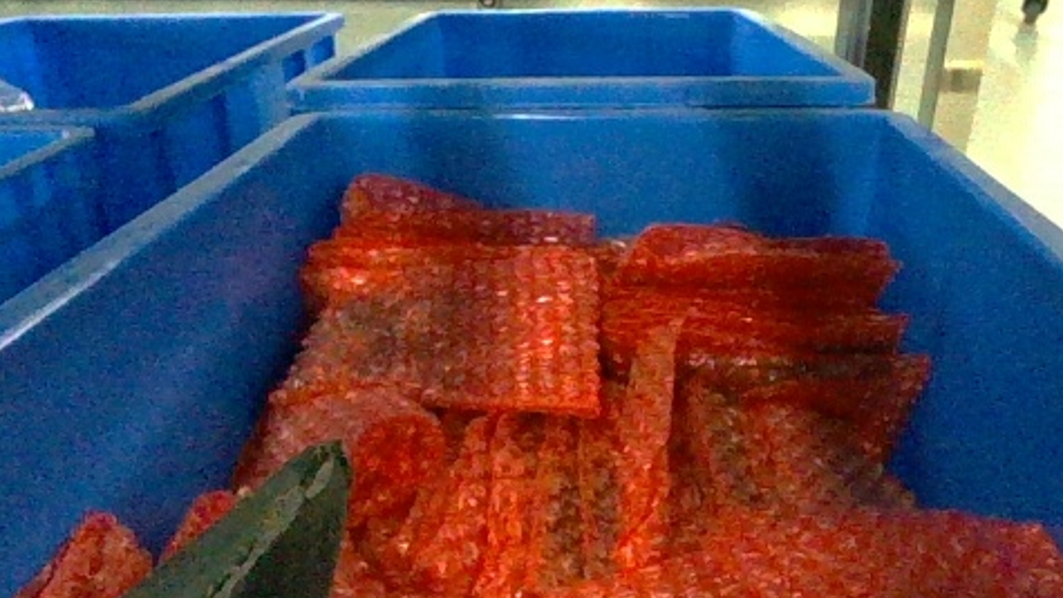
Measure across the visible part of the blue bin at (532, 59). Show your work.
Real span ≈ 34.7 cm
Opposite edges: (332, 61), (833, 57)
Span in the image = sqrt((833 - 332)^2 + (61 - 57)^2) = 501 px
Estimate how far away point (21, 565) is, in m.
0.245
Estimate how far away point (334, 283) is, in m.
0.443
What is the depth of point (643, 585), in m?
0.262
